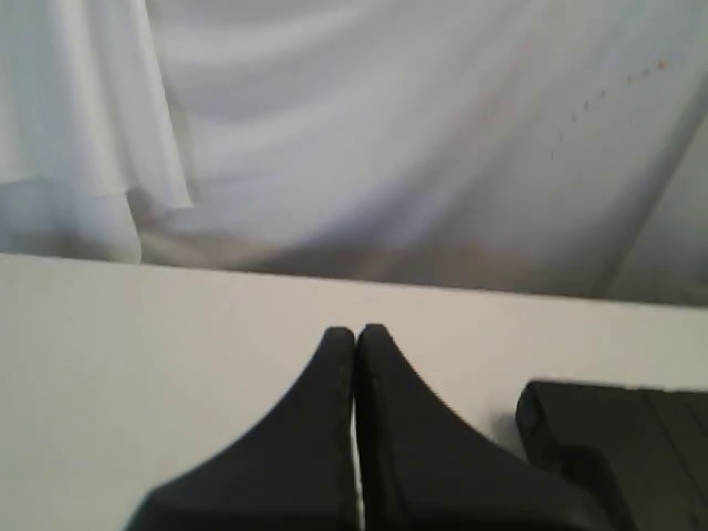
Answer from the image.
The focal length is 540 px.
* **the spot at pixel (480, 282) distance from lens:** 94.8 cm
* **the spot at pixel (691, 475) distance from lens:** 45.7 cm
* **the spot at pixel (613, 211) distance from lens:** 85.3 cm
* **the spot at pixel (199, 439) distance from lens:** 52.3 cm
